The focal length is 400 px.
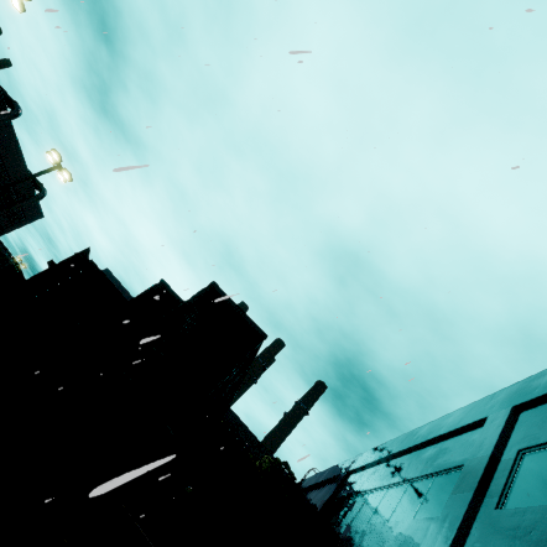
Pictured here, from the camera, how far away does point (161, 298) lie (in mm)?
17391

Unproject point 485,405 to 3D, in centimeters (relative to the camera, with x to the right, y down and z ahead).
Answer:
(594, 359, 1139)

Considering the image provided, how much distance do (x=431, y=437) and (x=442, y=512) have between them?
13.7 feet

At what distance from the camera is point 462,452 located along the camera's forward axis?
11.1 m

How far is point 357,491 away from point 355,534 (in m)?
3.19

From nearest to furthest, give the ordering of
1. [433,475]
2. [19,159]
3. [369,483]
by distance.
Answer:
[433,475] < [369,483] < [19,159]

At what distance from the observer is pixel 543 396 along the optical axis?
30.1 ft

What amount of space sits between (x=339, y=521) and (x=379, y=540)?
4969 millimetres

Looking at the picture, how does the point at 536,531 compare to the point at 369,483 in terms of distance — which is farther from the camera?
the point at 369,483

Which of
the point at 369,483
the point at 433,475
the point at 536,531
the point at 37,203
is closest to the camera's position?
the point at 536,531

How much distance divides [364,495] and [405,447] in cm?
278

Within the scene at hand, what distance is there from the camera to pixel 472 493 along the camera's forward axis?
876 cm

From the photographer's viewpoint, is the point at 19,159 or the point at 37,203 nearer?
the point at 19,159

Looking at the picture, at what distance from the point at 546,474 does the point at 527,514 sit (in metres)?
0.98

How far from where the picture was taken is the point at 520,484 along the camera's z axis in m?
8.23

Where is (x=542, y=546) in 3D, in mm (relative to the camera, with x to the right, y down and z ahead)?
(4133, 4120, 6451)

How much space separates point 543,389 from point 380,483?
7.66 metres

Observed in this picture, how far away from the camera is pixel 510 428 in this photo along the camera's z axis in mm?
9639

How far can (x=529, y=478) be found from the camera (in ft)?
26.7

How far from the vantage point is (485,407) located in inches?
444

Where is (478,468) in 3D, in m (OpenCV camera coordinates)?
(4.60, 4.28, 9.27)

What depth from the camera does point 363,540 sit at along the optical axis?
1246 cm

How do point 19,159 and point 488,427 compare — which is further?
point 19,159
